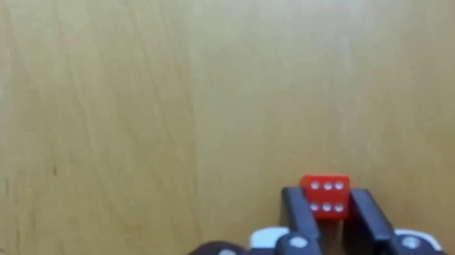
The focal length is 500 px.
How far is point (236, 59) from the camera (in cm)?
18.9
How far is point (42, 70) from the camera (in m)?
0.194
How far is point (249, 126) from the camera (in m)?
0.185
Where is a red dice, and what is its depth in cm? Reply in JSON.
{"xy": [327, 197], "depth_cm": 16.9}
